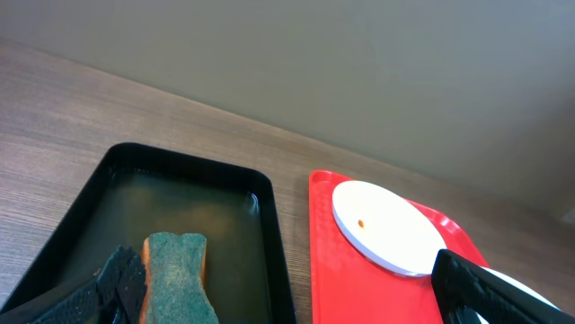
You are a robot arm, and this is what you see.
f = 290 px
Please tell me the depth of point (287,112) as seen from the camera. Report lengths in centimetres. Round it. 62 centimetres
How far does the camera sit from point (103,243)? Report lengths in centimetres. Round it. 26 centimetres
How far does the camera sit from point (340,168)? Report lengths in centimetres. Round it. 57 centimetres
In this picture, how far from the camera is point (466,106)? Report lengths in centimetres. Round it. 64 centimetres
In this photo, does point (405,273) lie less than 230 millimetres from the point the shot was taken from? no
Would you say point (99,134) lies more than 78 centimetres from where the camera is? no
